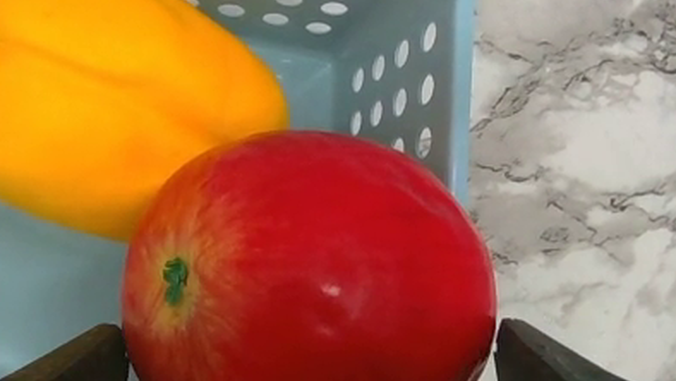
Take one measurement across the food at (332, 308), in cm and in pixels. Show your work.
True span ≈ 7.6 cm
Edge pixels: (129, 247), (487, 355)
Apparent span = √((487 - 129)² + (355 - 247)²) = 374 px
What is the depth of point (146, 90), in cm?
16.1
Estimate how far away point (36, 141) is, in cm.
15.5
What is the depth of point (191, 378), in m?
0.123
